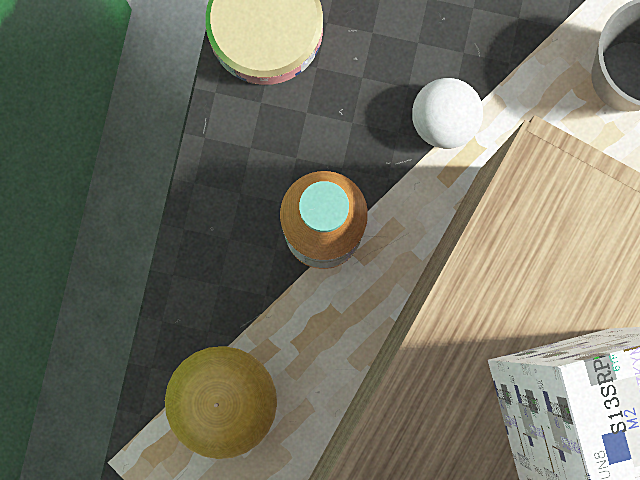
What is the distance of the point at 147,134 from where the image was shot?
1675mm

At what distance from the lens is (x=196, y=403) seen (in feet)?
2.81

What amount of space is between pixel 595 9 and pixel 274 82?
0.25 m

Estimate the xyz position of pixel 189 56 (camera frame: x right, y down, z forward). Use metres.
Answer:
(-0.173, -0.243, 1.683)

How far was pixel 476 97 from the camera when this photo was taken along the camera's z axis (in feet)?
2.97

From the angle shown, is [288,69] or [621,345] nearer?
[621,345]

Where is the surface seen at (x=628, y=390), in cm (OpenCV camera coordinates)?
(12.2, 6.0, 50.5)

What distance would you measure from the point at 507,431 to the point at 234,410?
218 mm

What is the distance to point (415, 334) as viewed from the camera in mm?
720

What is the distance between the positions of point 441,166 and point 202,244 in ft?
0.61

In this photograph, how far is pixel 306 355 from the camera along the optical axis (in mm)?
929

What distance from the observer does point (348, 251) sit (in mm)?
823

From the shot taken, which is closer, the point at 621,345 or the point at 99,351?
the point at 621,345

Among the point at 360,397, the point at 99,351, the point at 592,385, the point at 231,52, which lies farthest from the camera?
the point at 99,351

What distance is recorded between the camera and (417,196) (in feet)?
3.08

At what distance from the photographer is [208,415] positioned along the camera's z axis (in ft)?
2.80

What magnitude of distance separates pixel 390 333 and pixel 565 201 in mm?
221
